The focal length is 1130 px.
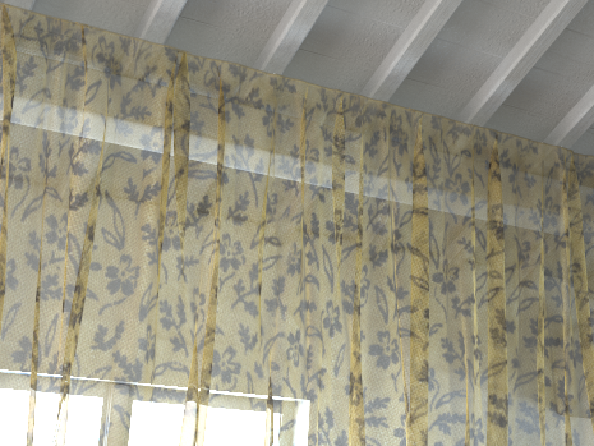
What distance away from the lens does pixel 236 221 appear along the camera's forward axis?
372 inches

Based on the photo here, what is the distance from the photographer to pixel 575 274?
1415 cm

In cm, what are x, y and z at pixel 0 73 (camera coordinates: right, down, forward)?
(-236, -120, 928)

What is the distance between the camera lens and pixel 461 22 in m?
3.90

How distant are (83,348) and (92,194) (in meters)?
1.22

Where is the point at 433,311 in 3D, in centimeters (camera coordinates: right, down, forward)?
(115, 74, 946)

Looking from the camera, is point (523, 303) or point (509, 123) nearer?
point (509, 123)

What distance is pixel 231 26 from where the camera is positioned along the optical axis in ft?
12.4

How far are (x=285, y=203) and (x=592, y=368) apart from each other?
5659mm

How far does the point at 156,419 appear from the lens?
8924 mm

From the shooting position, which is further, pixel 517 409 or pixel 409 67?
pixel 517 409

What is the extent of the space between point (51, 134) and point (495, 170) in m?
7.17

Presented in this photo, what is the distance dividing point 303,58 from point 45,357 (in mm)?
5618

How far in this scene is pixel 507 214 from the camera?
9513 mm

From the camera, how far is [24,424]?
8.93m

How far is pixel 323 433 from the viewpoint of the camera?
8908 millimetres

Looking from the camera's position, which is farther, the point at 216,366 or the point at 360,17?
the point at 216,366

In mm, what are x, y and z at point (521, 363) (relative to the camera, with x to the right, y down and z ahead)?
(1897, 1187, 9466)

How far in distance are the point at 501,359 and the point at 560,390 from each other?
170 inches

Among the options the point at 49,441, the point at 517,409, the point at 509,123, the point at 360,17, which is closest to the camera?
the point at 360,17

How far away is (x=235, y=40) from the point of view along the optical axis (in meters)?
3.82

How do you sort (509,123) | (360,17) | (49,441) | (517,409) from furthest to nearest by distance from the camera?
(517,409)
(49,441)
(509,123)
(360,17)

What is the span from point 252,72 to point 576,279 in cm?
650
